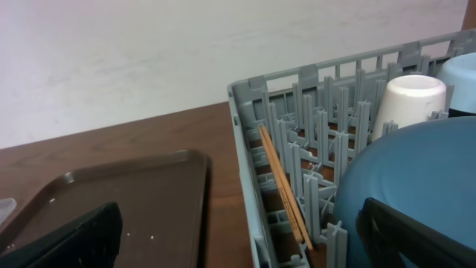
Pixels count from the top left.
* **wrist-cam TCP alignment to the white cup located at 415,92:** right: 19.8 cm, up: 0.1 cm
* **end effector tip to the grey rack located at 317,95 distance:** 40.3 cm
* **the dark brown serving tray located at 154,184 left-right relation to gripper:** left
* **jaw tip to the smooth large blue bowl located at 412,171 distance:** 14.4 cm
* **forward gap from the gripper tips along the gripper's pointing direction to the white cup located at 415,92:** 19.0 cm
* **end effector to the dark brown serving tray axial:** 24.8 cm
